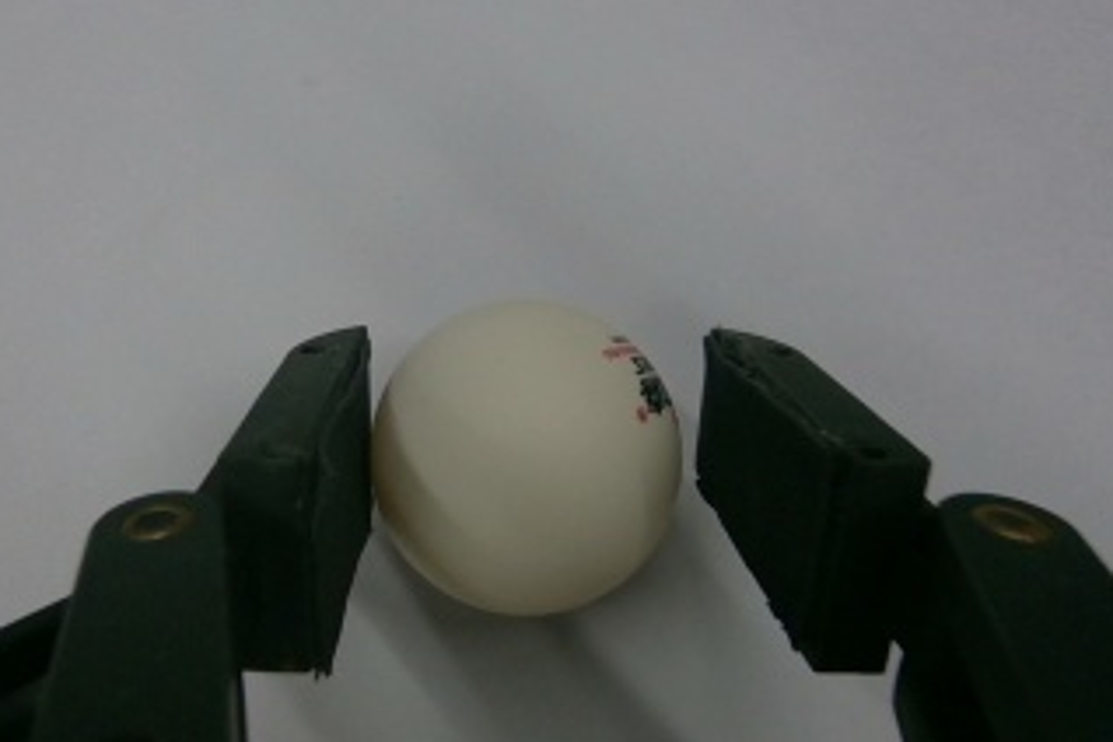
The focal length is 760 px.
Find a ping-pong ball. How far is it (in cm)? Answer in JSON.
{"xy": [526, 456], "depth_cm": 7.9}
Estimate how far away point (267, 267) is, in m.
0.13
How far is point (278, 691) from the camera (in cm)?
10.5
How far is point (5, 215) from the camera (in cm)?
13.0
